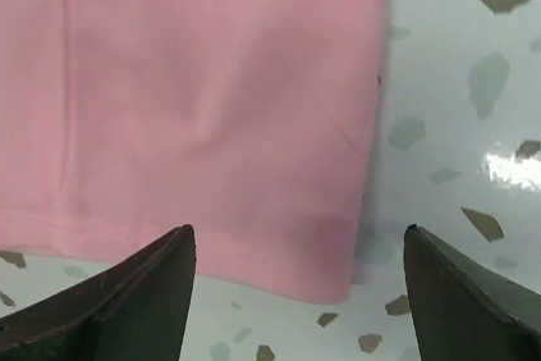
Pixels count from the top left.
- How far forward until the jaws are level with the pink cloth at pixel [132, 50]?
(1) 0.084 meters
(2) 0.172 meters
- 1
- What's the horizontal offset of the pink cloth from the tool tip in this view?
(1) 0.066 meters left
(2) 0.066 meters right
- 1
